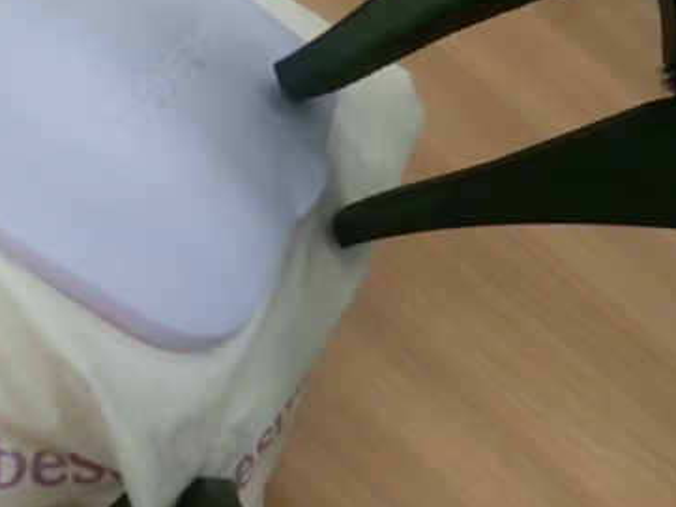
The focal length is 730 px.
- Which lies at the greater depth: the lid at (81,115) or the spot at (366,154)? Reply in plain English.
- When the lid at (81,115) and the spot at (366,154) are compared by camera distance, the farther is the spot at (366,154).
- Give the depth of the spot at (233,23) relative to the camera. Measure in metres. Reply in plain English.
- The spot at (233,23) sits 0.151 metres from the camera.
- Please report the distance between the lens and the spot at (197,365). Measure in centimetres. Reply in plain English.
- From where the picture was taken, the spot at (197,365) is about 11.2 centimetres away.
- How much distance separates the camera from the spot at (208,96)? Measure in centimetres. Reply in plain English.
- The distance between the lens and the spot at (208,96) is 13.5 centimetres.
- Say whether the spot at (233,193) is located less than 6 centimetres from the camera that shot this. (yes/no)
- No.
